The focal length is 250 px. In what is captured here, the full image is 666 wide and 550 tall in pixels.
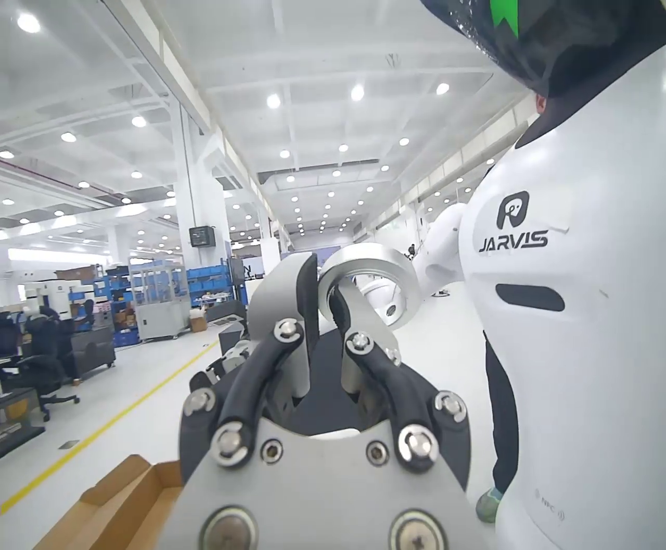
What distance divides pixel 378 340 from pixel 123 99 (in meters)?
6.947

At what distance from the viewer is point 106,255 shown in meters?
7.085

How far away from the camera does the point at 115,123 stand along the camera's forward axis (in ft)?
16.620

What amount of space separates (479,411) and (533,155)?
2110 millimetres

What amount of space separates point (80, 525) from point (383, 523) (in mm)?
886

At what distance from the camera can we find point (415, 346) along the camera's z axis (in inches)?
128.62

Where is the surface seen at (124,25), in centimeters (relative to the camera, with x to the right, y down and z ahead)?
(-280.1, -354.3, 307.2)

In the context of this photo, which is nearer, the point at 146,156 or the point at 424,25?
the point at 424,25

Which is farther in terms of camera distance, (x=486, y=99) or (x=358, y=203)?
(x=358, y=203)

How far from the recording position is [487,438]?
1.469 meters

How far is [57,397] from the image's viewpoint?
2842mm

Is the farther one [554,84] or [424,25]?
[424,25]

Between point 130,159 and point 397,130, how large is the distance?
694.3 centimetres

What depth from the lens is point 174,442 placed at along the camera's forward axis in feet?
6.196

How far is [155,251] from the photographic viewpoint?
7149mm

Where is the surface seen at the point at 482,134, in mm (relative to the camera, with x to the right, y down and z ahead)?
(4468, -4029, 6746)

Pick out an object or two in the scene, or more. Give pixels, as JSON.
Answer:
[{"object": "smooth aluminium ring", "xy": [381, 259]}]

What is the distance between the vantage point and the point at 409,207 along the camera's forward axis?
801.4cm
